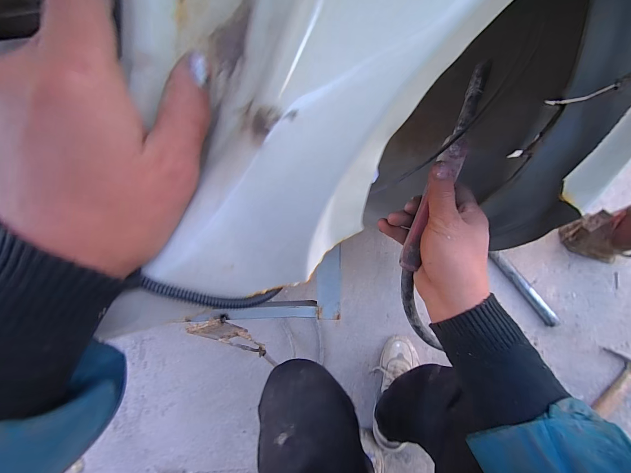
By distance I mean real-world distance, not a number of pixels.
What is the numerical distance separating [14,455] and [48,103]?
16.4 cm

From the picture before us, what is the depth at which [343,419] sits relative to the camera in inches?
18.55

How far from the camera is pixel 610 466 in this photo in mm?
197

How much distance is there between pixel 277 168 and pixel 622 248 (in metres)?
1.004

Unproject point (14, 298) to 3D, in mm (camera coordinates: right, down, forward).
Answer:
(-134, 28, 123)

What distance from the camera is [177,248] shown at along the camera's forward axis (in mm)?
158

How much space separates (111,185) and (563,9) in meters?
0.561

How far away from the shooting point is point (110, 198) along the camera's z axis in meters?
0.125

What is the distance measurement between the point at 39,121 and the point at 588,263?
1143 millimetres

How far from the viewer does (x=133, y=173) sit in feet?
0.414

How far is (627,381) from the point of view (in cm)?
69.5

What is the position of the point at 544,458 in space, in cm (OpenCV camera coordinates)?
(18.3, 17.8, 22.1)

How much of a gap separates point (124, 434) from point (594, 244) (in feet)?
4.829

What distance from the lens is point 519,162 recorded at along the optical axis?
0.478 meters

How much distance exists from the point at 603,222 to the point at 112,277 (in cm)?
101.3

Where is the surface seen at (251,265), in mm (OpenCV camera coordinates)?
(-40, 18, 170)

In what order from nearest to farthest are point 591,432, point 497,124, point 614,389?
point 591,432 < point 497,124 < point 614,389

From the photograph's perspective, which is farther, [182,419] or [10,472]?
[182,419]

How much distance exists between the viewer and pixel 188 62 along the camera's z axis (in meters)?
0.144

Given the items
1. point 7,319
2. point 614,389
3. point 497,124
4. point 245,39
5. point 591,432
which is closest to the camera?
point 7,319

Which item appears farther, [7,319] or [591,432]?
[591,432]

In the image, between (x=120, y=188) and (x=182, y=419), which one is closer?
(x=120, y=188)

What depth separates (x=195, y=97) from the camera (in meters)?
0.146
